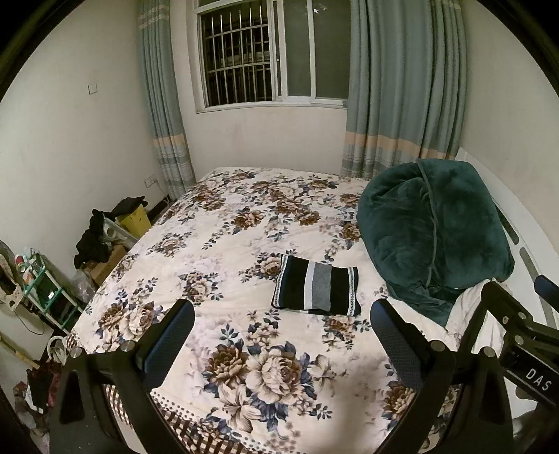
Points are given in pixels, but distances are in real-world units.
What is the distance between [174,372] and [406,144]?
5.975 feet

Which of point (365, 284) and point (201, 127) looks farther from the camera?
point (201, 127)

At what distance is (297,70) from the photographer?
4.147ft

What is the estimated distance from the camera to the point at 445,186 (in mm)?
742

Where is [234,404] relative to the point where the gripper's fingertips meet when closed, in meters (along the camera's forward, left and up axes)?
(0.344, 0.132, -0.446)

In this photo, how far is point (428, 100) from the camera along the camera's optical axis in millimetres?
936

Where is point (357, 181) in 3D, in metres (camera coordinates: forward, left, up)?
(1.334, -0.513, 0.387)

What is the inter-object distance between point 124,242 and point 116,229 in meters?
0.141

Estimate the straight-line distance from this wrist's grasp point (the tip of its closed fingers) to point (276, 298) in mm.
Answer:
627

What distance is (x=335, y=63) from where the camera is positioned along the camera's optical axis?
1.131 metres

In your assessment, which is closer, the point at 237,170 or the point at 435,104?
the point at 435,104

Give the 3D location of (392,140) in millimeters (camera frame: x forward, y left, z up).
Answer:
(1247, -794, 698)

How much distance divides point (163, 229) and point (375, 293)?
3.725ft

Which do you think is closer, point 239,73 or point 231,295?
point 231,295

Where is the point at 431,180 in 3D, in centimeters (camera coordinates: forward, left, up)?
(79.9, -71.3, 27.8)

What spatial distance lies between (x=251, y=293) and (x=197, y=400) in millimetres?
443

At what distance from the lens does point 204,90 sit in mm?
1542

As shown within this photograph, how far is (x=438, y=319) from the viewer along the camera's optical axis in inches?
24.43

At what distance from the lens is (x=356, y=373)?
0.541 metres

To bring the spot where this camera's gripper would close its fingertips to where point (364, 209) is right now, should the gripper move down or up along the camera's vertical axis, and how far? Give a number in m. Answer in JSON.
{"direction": "up", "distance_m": 0.170}

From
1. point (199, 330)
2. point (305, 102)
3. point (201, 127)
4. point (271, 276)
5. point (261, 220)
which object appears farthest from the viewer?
point (201, 127)

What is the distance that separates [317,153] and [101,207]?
6.428ft

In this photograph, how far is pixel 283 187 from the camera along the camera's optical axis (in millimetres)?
1326

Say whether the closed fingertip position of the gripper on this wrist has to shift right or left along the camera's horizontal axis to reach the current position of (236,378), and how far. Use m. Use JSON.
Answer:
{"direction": "left", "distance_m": 0.134}

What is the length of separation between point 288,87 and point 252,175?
0.792 m

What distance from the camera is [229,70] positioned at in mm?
1446

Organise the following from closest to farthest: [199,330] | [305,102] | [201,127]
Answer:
1. [199,330]
2. [305,102]
3. [201,127]
